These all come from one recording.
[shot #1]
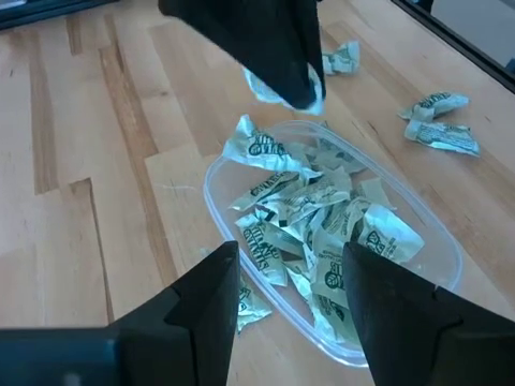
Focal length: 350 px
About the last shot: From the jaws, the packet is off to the right as seen in the photo.
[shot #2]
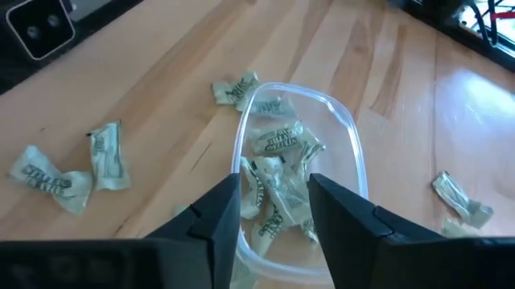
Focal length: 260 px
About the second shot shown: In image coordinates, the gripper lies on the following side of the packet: left.
